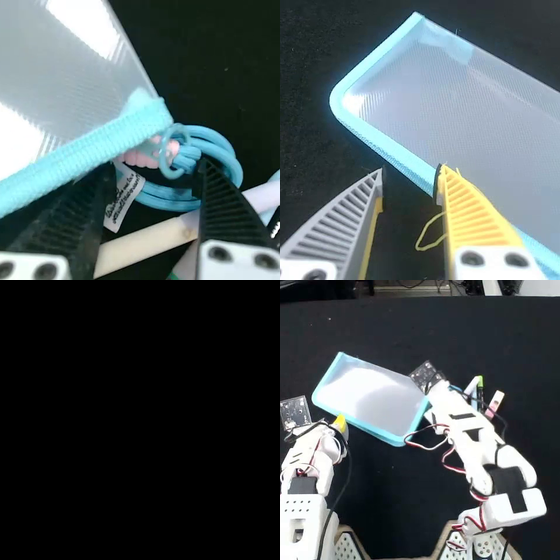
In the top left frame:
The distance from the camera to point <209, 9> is 15.6 cm.
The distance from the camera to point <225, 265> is 7.2 cm.
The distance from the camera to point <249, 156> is 14.9 cm.
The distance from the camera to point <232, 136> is 14.8 cm.
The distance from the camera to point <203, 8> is 15.5 cm.
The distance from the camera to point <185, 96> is 14.5 cm.
